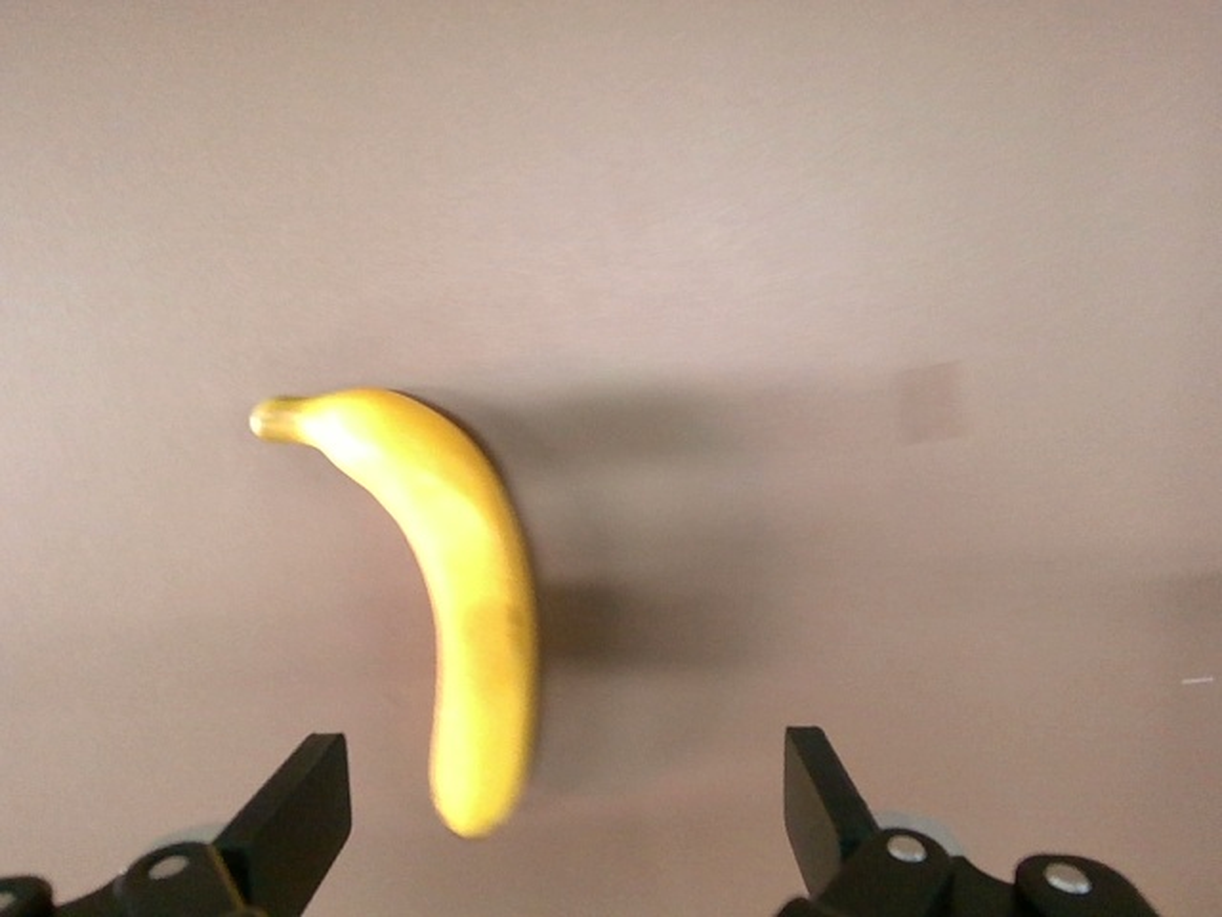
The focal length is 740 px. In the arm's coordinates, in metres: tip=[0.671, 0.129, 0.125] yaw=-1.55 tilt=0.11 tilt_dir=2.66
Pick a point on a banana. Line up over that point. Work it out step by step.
Banana: pixel (388, 440)
Spot straight below the gripper: (608, 560)
Gap right in the image ≈ -0.077 m
Gap up in the image ≈ 0.054 m
Image right, in the arm's axes = (cos(yaw), sin(yaw)) = (cos(-1.55), sin(-1.55)) = (0.021, -1.000)
Image up, in the arm's axes = (-sin(yaw), cos(yaw)) = (1.000, 0.021)
Move = gap right × image right + gap up × image up = -0.077 × (0.021, -1.000) + 0.054 × (1.000, 0.021) = (0.052, 0.078) m
Goal = tip + move = (0.671, 0.129) + (0.052, 0.078) = (0.723, 0.207) m
Length of the move = √(0.052² + 0.078²) = 0.094 m
Lined up before the move (within 0.02 m)? 0.094 ≥ 0.02, so no
